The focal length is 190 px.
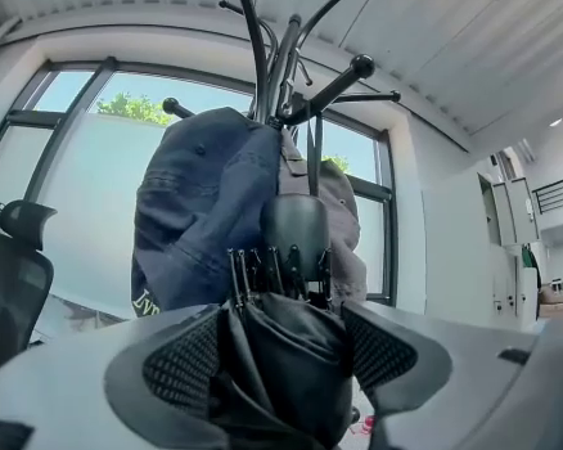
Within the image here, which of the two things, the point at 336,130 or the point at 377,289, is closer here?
the point at 377,289

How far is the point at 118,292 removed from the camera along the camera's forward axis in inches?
35.02

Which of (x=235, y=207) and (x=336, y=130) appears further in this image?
(x=336, y=130)

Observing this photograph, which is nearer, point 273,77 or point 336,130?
point 273,77

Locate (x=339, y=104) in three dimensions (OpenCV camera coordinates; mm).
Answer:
(486, -993, 1396)

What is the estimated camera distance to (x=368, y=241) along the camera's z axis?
52.56 inches

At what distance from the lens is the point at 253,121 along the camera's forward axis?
17.9 cm

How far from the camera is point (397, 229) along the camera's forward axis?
1.345m

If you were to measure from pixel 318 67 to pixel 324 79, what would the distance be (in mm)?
100

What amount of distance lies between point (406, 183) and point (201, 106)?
1.659m

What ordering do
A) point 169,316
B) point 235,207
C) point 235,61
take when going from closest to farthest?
point 169,316, point 235,207, point 235,61

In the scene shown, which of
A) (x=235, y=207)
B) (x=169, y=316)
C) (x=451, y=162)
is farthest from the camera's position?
(x=451, y=162)

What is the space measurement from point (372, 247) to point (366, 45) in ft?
5.163

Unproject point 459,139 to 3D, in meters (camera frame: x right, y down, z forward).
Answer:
(1.950, -0.904, 1.544)

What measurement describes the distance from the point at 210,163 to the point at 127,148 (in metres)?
1.374

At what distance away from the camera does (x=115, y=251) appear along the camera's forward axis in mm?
917

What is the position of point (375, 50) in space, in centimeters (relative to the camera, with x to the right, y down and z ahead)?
(74.9, -136.7, 109.7)

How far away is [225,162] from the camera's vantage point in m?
0.147

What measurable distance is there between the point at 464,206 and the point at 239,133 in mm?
1293

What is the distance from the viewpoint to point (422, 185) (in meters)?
1.202

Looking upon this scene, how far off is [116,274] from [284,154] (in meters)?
1.236

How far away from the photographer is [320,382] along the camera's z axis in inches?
3.44

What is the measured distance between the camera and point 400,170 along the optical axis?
138.5 centimetres
